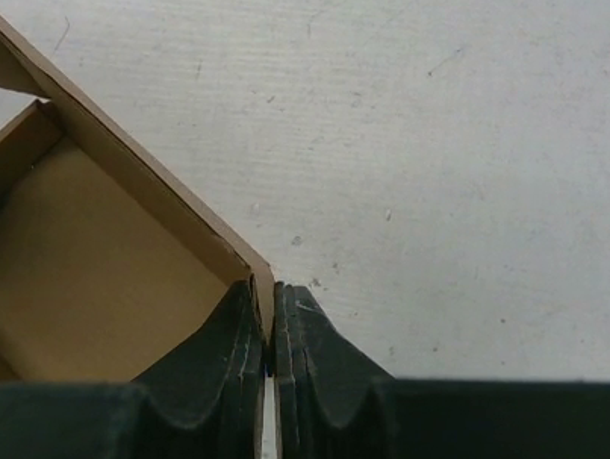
What's the distance to the spot at (64, 199) from the camera position?
Answer:
9.2 inches
Please tell me the depth of the spot at (103, 241) as seen from the camera.
Answer:
9.0 inches
How distant is the spot at (64, 199) from the spot at (557, 214)?
Answer:
7.8 inches
How far off is the spot at (551, 323) from whoever took this picture?
Answer:
9.1 inches
